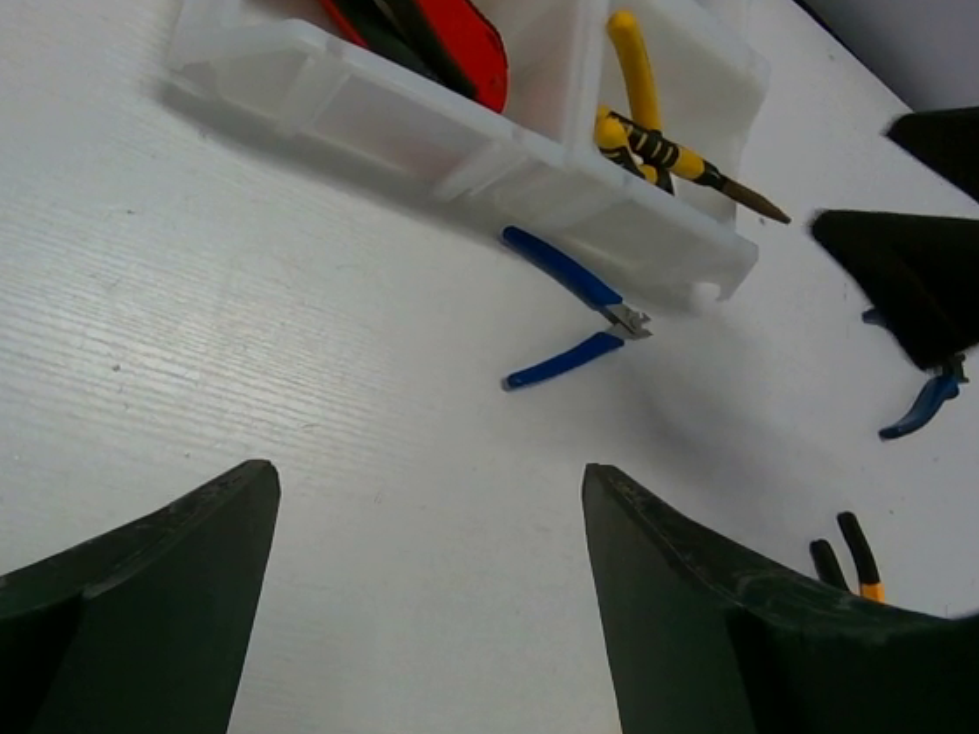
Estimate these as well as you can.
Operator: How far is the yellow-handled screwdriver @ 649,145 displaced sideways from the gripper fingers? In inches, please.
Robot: 4.4 in to the right, roughly.
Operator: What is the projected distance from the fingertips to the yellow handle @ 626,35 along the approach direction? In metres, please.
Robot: 0.276 m along the approach axis.
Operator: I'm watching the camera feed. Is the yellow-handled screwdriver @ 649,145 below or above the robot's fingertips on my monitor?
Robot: The yellow-handled screwdriver @ 649,145 appears above the robot's fingertips in the photo.
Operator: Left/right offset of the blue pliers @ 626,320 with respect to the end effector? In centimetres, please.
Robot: About 11.3 cm to the right.
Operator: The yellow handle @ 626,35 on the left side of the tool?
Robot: No
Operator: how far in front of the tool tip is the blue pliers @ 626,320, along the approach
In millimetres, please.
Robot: Approx. 230 mm.
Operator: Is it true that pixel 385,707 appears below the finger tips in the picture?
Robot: Yes.
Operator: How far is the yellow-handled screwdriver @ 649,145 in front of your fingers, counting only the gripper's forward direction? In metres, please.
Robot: 0.264 m forward.
